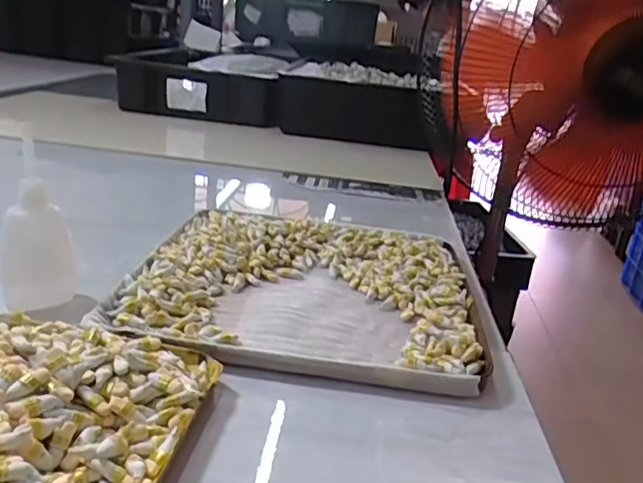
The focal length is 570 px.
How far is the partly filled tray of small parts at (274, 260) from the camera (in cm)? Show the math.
Opposite edges: (94, 309), (493, 369)
Physical size: about 30.5 cm
Size in the image = sqrt((493 - 94)^2 + (369 - 309)^2) = 403 px
Depth = focal length * physical size / size in the image = 570 * 30.5 / 403 = 43.1 cm
